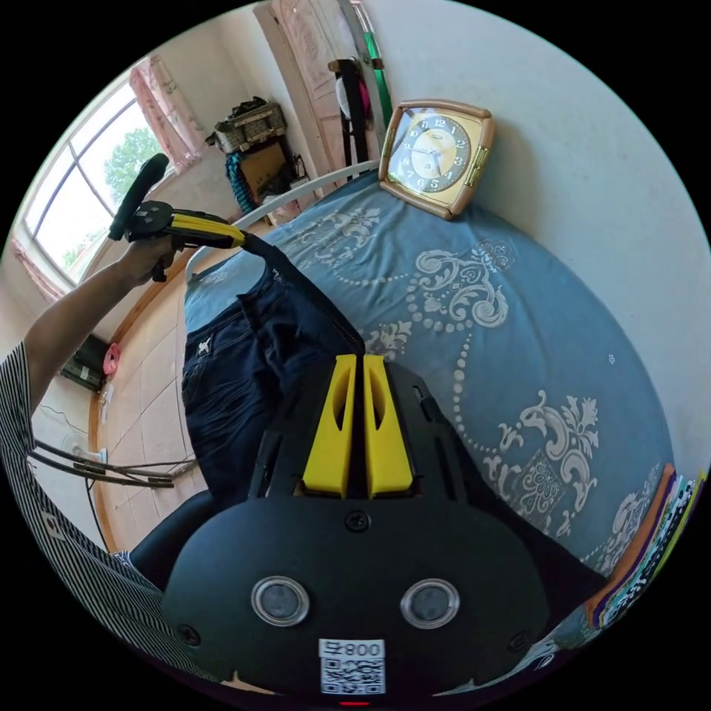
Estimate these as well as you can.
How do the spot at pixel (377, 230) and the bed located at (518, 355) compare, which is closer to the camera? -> bed located at (518, 355)
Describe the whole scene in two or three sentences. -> A fisheye view shows a bedroom where a bed is covered with a blue sheet patterned in pale floral scrolls, with dark trousers lying on it and a square-framed clock standing against the wall. A person in a striped top holds a black and yellow gripper on the left, while another black and yellow gripper fills the foreground. A window with pink curtains lets in daylight, and boxes and bags are piled in the far corner.
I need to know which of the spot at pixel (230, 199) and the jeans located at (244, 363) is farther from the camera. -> spot at pixel (230, 199)
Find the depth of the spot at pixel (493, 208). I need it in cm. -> 66.4
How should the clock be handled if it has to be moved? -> Grip its frame, avoiding the glass face.
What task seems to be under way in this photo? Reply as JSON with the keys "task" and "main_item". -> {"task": "handling or folding clothing with grippers", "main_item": "dark trousers"}
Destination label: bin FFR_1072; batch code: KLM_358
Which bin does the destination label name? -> FFR_1072
